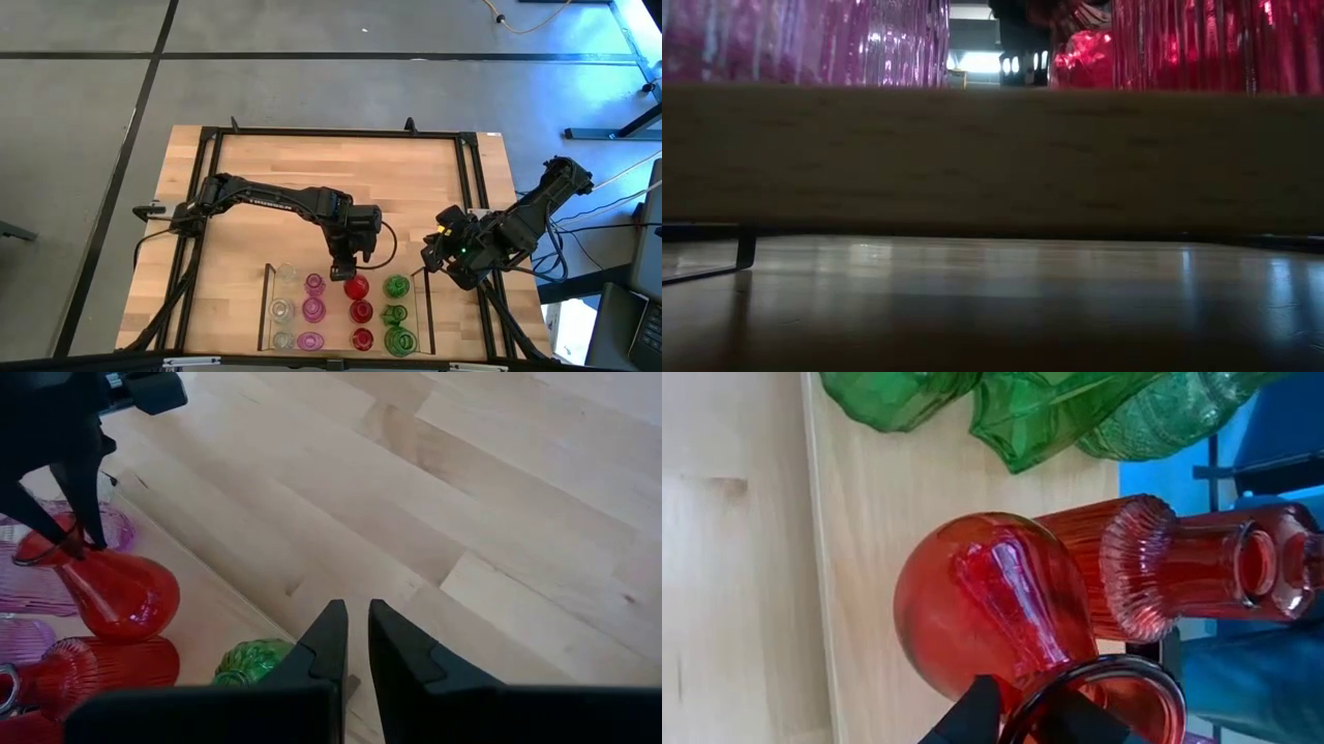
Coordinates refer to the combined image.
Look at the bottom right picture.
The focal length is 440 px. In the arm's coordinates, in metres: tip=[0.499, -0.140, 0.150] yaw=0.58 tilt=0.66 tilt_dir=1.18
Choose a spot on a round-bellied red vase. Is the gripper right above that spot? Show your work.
Round-bellied red vase: pixel (969, 606)
Going straight down, the gripper lands at: (868, 659)
Error right in the image: about -0.006 m, after correcting for the viewing angle (in raw pixels, the point is right of the landing spot)
Error up in the image: about 0.022 m
Image right, in the arm's axes = (cos(yaw), sin(yaw)) = (cos(0.58), sin(0.58)) = (0.836, 0.548)
Image up, in the arm's axes = (-sin(yaw), cos(yaw)) = (-0.548, 0.836)
Move = error right * image right + error up * image up = -0.006 * (0.836, 0.548) + 0.022 * (-0.548, 0.836) = (-0.017, 0.015) m
Goal = tip + move = (0.499, -0.140) + (-0.017, 0.015) = (0.482, -0.125) m
Length of the move = sqrt((-0.017)^2 + 0.015^2) = 0.023 m
Lined up (within 0.02 m)? 0.023 >= 0.02, so no
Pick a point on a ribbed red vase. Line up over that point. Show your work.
Ribbed red vase: pixel (1130, 565)
Going straight down, the gripper lands at: (868, 659)
Error right in the image: about 0.067 m
Error up in the image: about 0.037 m
Image right, in the arm's axes = (cos(yaw), sin(yaw)) = (cos(0.58), sin(0.58)) = (0.836, 0.548)
Image up, in the arm's axes = (-sin(yaw), cos(yaw)) = (-0.548, 0.836)
Move = error right * image right + error up * image up = 0.067 * (0.836, 0.548) + 0.037 * (-0.548, 0.836) = (0.036, 0.068) m
Goal = tip + move = (0.499, -0.140) + (0.036, 0.068) = (0.535, -0.072) m
Length of the move = sqrt(0.036^2 + 0.068^2) = 0.077 m
Lined up already (within 0.02 m)? 0.077 >= 0.02, so no
